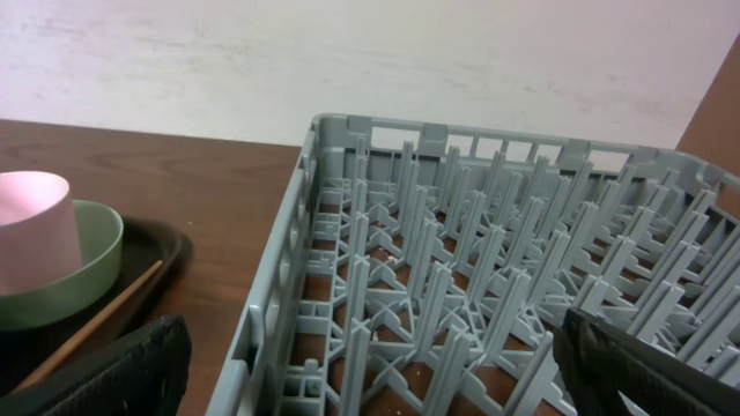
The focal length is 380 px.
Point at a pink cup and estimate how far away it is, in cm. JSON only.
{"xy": [39, 240], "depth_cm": 24.7}
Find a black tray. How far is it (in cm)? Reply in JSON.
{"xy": [155, 242], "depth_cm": 36.1}
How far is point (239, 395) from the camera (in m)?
0.15
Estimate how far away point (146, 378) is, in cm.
7.8
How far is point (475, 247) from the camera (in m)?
0.39
